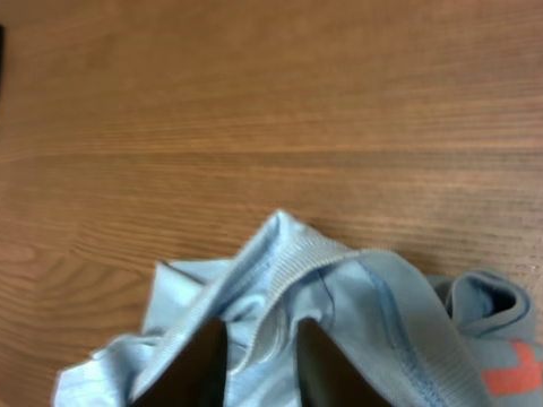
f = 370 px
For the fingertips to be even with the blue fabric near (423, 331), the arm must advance 22 mm.
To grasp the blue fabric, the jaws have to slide right.
